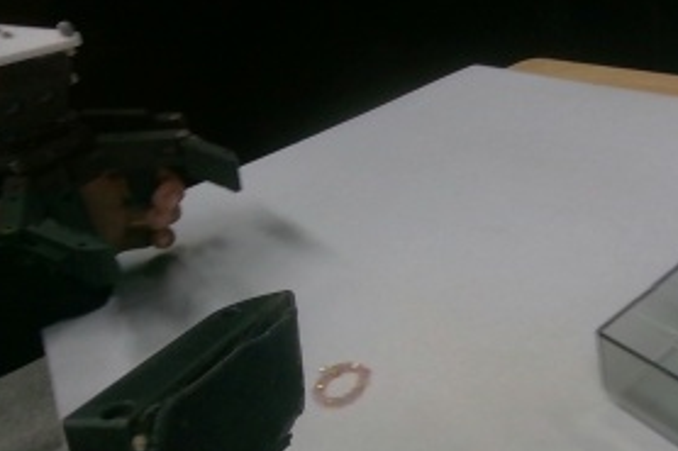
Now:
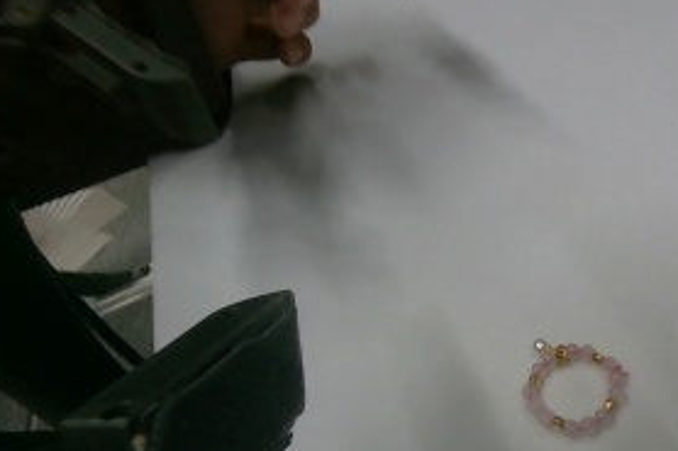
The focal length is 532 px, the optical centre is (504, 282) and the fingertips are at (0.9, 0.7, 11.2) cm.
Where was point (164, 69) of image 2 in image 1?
[95, 244]
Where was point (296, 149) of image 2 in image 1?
[169, 298]
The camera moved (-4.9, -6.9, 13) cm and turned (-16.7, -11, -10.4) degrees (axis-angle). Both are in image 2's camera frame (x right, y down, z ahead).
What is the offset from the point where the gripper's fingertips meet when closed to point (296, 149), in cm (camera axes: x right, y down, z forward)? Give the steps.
Match in image 1: (169, 298)
Lens distortion: small
Without the rotation = (169, 298) rotated by (16.7, 11, 10.4) degrees = (302, 96)
Parallax in y = 96 - 149 = -53 px
Pixels from centre = 96 - 282 = -186 px
Depth = (focal length · move down - pixels from centre · move ahead) / parallax = (532 · (-6.9) - (-186) · 13) / (-53) = (-3670.8 - (-2418)) / (-53) = -1252.8 / (-53) = 23.6 cm
Right of the camera = (x - centre x) · depth / focal length = (296 - 504) · 23.6 / 532 = -9.2 cm
Down from the camera = (y - centre y) · depth / focal length = (149 - 282) · 23.6 / 532 = -5.9 cm
Offset = (right, down, depth) - fingertips = (-9.2, -5.9, 23.6) - (0.9, 0.7, 11.2) = (-10.1, -6.6, 12.4) cm
Between the fingers? no
